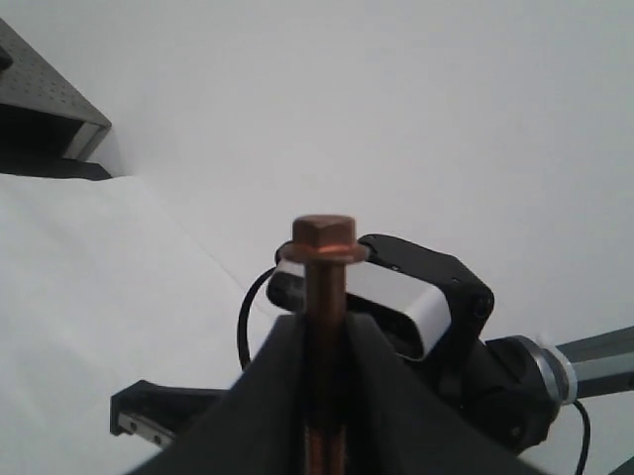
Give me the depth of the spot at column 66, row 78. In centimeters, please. About 83.4 cm
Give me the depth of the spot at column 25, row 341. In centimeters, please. About 40.9 cm
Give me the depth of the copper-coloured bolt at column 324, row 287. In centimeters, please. About 10.3 cm
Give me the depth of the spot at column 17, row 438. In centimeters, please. About 33.8 cm
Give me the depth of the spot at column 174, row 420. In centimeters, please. About 19.1 cm
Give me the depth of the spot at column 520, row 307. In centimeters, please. About 68.0 cm
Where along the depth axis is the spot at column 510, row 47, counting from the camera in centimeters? About 66.5 cm
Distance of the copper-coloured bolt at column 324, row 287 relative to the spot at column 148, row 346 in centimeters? About 46.6 cm
